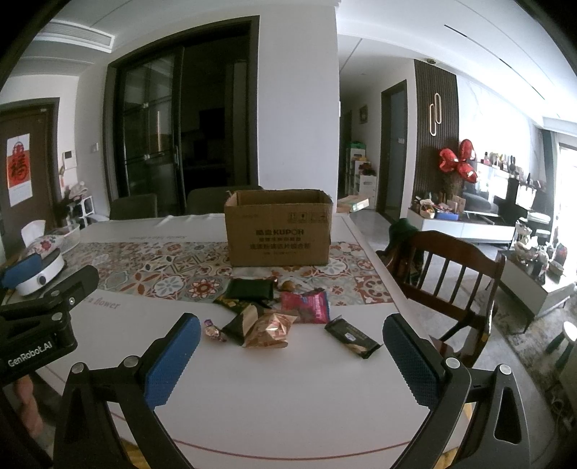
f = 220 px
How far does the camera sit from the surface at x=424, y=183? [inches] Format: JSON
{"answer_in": 90.4}
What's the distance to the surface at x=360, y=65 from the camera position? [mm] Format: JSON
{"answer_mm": 2311}
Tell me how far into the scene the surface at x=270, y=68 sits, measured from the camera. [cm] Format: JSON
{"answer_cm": 122.5}
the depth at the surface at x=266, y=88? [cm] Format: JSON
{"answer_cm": 129.9}
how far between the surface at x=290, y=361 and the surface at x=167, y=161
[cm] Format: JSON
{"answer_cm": 196.4}
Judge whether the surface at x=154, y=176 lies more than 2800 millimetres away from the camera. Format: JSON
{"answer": false}
